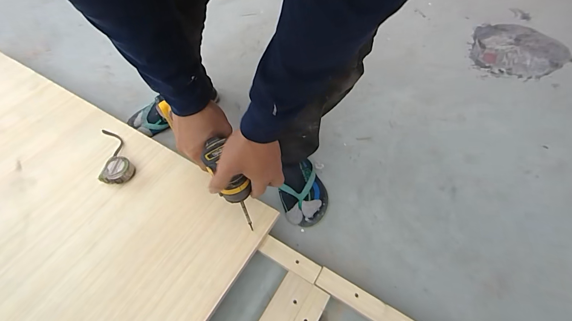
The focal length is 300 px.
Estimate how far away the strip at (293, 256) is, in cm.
60.3
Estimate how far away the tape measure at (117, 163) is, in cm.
71.2
